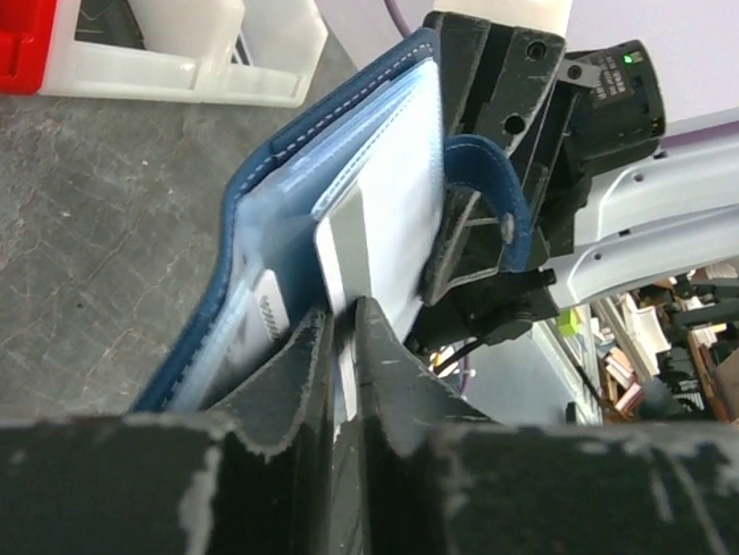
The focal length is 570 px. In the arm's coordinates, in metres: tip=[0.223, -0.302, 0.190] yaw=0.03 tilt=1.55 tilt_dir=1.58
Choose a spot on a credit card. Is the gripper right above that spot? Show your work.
Credit card: pixel (343, 252)
Spot straight below the gripper: (19, 454)
Error right in the picture ~ -0.018 m, ignoring height (the point only appears right of the landing spot because of the viewpoint)
Error up in the picture ~ 0.002 m
Picture right, in the arm's axes = (cos(yaw), sin(yaw)) = (cos(0.03), sin(0.03)) = (1.000, 0.030)
Picture up, in the arm's axes = (-sin(yaw), cos(yaw)) = (-0.030, 1.000)
Move = error right * picture right + error up * picture up = -0.018 * (1.000, 0.030) + 0.002 * (-0.030, 1.000) = (-0.018, 0.001) m
Goal = tip + move = (0.223, -0.302) + (-0.018, 0.001) = (0.205, -0.301) m
Distance to move = sqrt((-0.018)**2 + 0.001**2) = 0.018 m
Lined up (within 0.02 m)? 0.018 < 0.02, so yes
